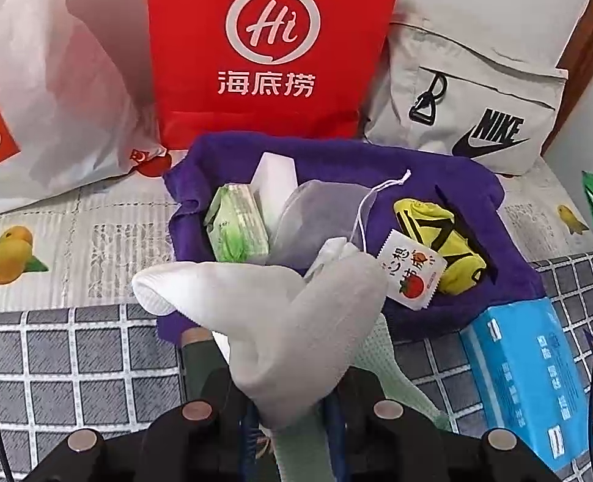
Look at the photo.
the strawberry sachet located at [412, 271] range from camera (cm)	32
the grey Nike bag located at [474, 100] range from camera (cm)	40
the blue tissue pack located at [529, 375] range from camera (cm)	25
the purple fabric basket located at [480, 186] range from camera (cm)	41
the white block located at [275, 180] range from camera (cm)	32
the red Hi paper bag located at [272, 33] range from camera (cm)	30
